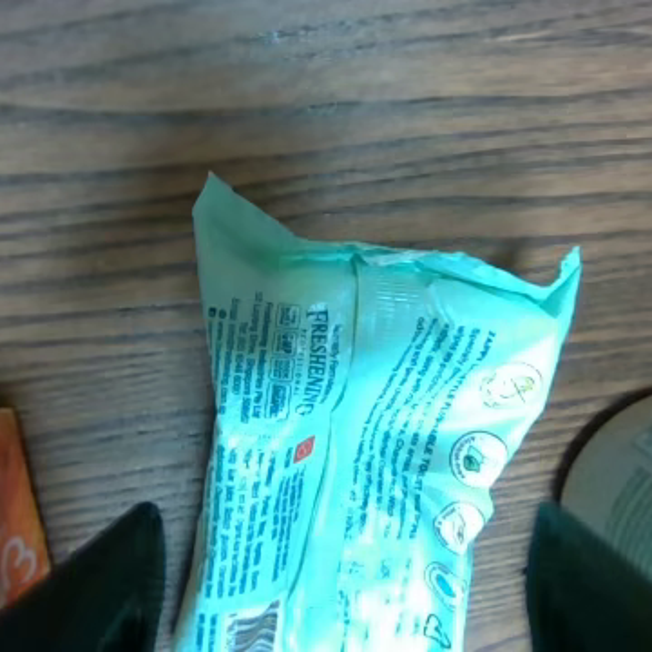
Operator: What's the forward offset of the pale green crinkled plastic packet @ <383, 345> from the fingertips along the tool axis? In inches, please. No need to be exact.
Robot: 1
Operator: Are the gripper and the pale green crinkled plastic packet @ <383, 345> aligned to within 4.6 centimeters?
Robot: Yep
